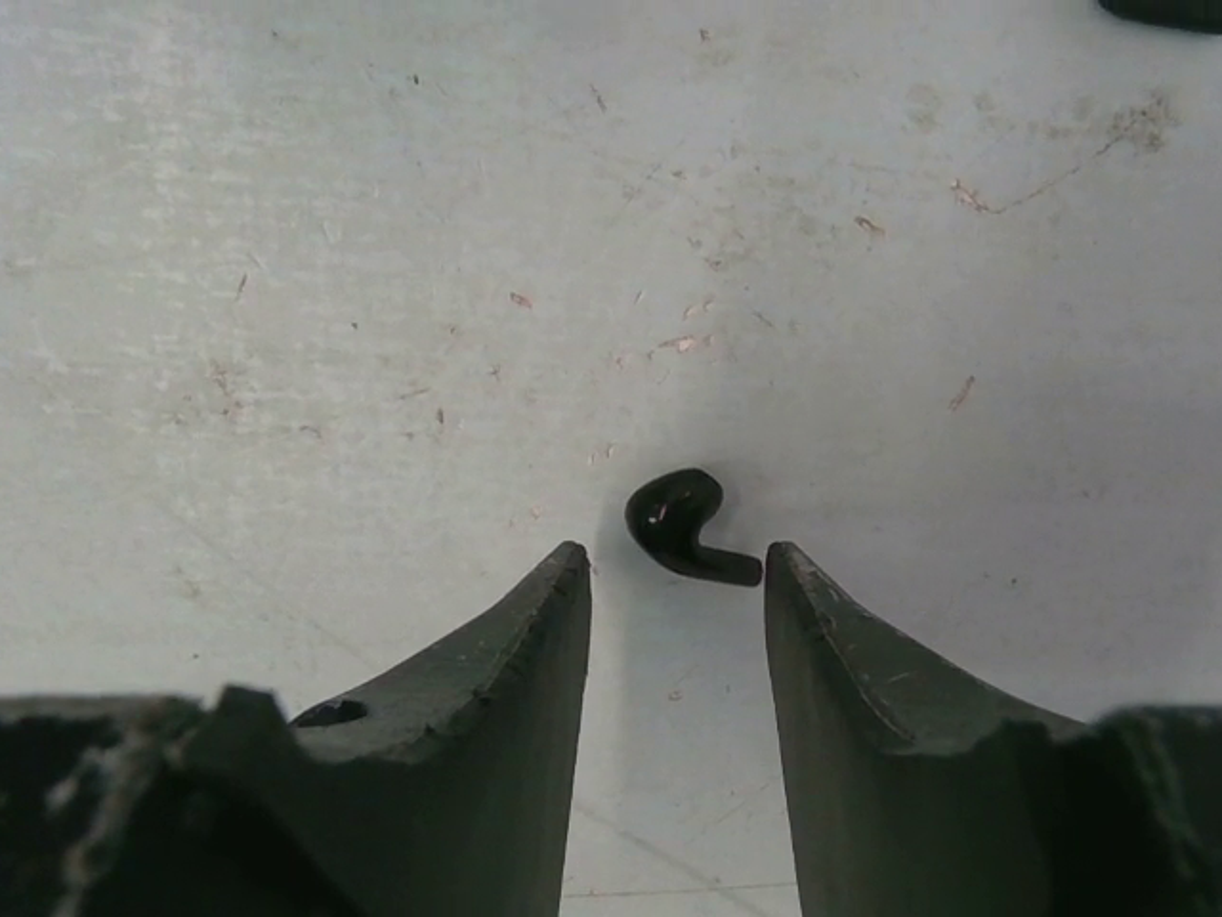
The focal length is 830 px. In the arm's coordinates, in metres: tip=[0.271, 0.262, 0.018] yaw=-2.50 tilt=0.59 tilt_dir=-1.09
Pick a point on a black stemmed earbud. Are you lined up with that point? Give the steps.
Black stemmed earbud: pixel (686, 530)
Spot straight below the gripper: (669, 543)
Offset right in the image ≈ 0.003 m
Offset up in the image ≈ 0.003 m
Image right, in the arm's axes = (cos(yaw), sin(yaw)) = (cos(-2.50), sin(-2.50)) = (-0.801, -0.598)
Image up, in the arm's axes = (-sin(yaw), cos(yaw)) = (0.598, -0.801)
Move = offset right · image right + offset up · image up = 0.003 · (-0.801, -0.598) + 0.003 · (0.598, -0.801) = (-0.001, -0.004) m
Target = tip + move = (0.271, 0.262) + (-0.001, -0.004) = (0.270, 0.258) m
Distance to move = √((-0.001)² + (-0.004)²) = 0.004 m
Lined up (within 0.02 m)? 0.004 < 0.02, so yes
